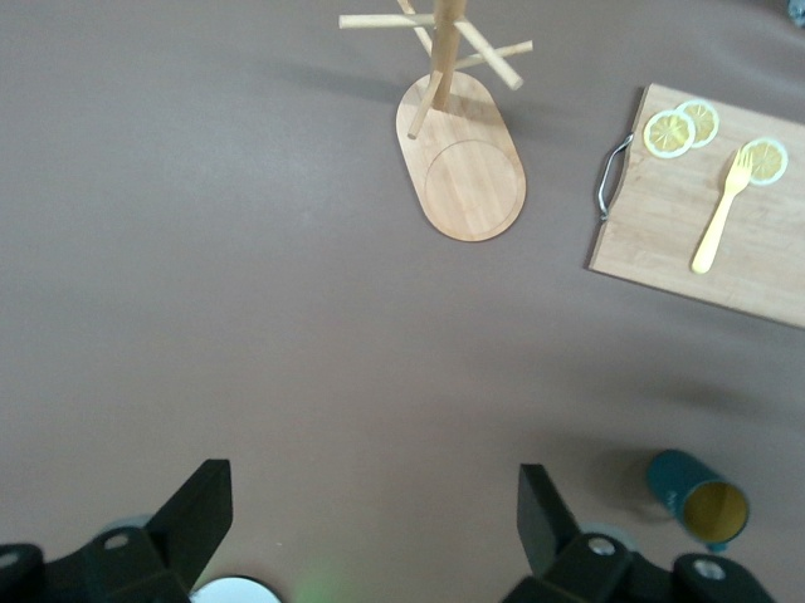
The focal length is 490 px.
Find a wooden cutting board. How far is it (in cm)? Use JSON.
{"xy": [667, 197], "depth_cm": 61.1}
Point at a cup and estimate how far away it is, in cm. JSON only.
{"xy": [711, 508], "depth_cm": 60.7}
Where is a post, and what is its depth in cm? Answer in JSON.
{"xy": [440, 63], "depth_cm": 46.2}
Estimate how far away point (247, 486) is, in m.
0.685
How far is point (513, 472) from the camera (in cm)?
67.3
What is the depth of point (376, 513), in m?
0.684
